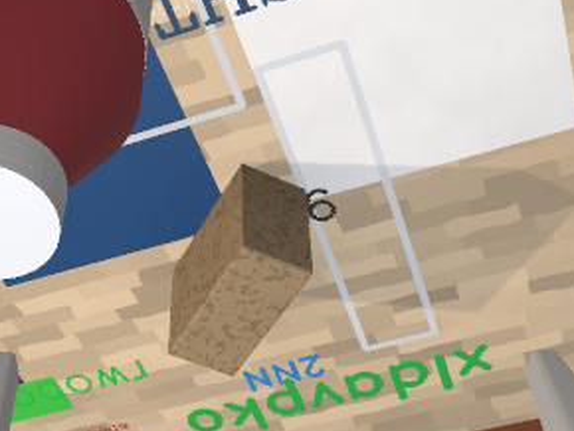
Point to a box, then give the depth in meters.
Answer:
(240, 271), 0.369 meters

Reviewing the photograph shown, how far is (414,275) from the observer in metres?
0.442

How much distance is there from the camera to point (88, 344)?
46.1 cm

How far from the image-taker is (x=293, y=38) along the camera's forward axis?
1.205 ft

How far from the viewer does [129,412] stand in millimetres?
491

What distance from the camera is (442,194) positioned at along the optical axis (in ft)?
1.360

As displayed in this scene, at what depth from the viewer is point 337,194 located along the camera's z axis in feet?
1.353

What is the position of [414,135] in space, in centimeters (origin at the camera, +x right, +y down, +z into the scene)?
(4.8, -3.0, 39.6)

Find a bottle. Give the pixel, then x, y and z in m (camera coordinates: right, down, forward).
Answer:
(34, 36), at (-0.053, -0.038, 0.218)

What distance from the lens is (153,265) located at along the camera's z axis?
1.418 feet

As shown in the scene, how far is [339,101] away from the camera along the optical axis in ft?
1.263
